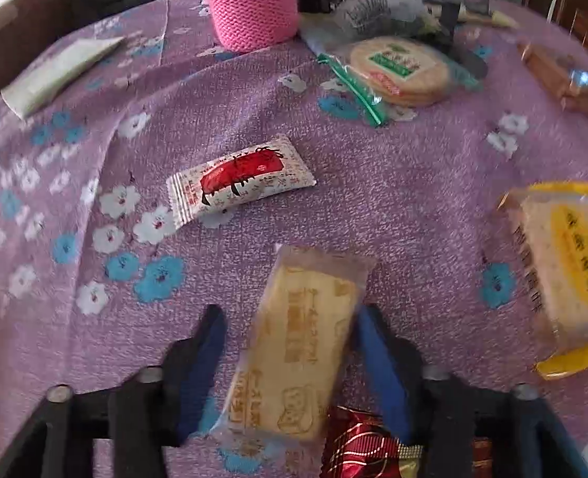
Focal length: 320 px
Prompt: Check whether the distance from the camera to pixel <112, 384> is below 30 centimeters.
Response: yes

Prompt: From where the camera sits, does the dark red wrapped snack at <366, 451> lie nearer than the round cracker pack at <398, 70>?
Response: yes

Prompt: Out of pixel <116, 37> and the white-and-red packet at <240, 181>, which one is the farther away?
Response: Pixel <116, 37>, I'd say.

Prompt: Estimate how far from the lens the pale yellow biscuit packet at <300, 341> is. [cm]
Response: The depth is 11.6 centimeters.

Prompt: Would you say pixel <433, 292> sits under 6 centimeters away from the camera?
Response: no

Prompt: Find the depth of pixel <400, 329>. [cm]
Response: Its depth is about 12.3 centimeters.

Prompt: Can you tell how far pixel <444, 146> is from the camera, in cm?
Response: Pixel <444, 146> sits about 16.8 centimeters away.

